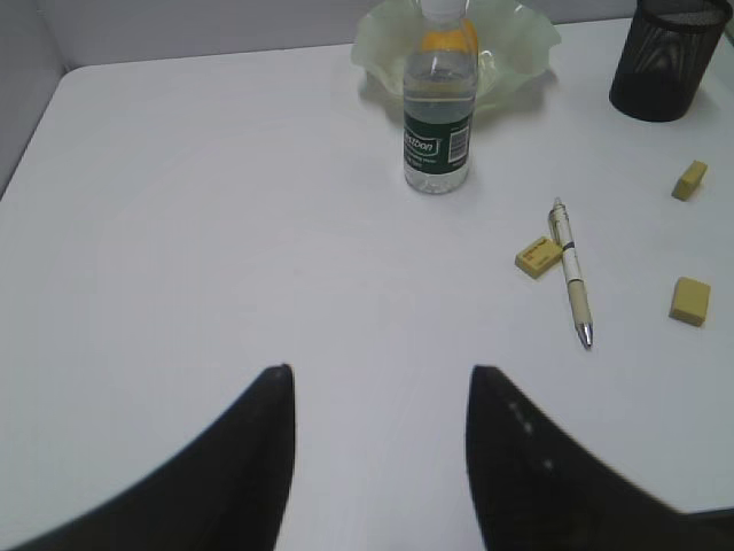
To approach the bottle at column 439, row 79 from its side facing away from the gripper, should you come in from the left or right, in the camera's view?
right
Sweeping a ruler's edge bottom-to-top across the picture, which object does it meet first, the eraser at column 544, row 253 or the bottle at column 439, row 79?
the eraser
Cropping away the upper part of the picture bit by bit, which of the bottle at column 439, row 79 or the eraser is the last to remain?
the eraser
